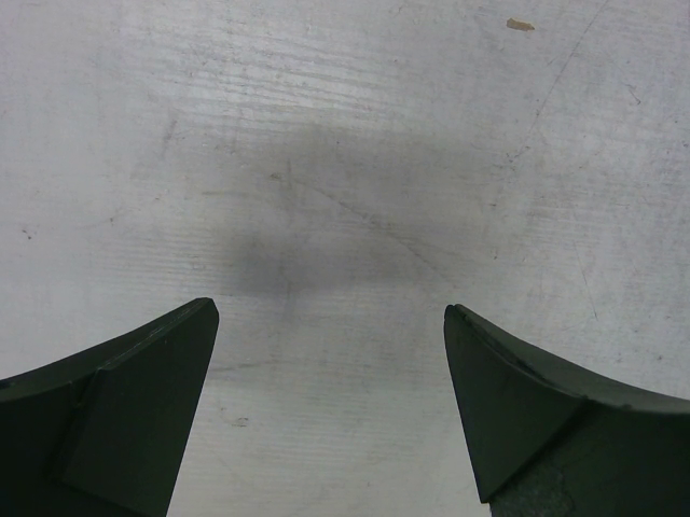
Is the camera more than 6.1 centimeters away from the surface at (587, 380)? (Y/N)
Y
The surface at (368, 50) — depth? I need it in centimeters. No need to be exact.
About 18 centimeters.
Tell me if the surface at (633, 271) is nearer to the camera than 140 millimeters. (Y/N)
N
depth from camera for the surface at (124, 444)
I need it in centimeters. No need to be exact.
About 9 centimeters from the camera.
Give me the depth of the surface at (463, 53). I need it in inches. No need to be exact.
Approximately 7 inches.
